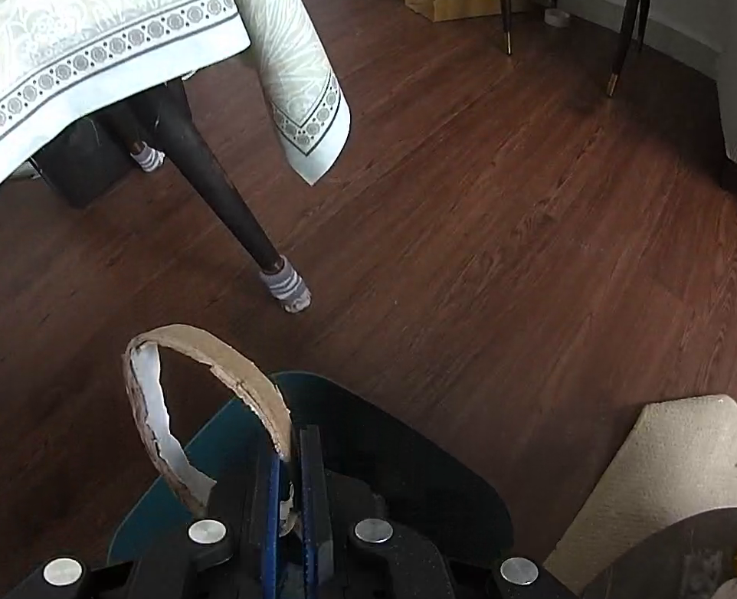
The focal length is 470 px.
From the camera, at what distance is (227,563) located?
0.071 m

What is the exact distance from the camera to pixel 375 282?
2.388 feet

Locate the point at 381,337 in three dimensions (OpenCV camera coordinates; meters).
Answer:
(0.020, 0.054, 0.673)

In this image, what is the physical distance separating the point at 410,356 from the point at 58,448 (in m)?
0.563

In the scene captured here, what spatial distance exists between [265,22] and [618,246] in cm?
67.5

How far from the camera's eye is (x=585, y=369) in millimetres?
617

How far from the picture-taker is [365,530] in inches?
3.07

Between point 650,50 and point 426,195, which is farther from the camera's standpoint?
point 650,50

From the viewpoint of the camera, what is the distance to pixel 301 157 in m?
0.408

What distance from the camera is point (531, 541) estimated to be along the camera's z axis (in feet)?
1.624

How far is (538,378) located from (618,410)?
0.129 metres

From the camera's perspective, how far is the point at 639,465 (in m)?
0.513

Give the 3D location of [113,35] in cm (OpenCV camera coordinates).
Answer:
(-15.8, -17.8, 24.0)

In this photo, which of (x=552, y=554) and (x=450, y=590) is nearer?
(x=450, y=590)

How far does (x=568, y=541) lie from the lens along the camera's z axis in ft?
1.582

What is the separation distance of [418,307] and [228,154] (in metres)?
0.555

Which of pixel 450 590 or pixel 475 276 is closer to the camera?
pixel 450 590

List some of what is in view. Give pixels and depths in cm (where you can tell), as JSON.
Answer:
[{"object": "torn cardboard ring", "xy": [206, 358]}, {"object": "dark table leg", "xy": [224, 199], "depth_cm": 51.9}]
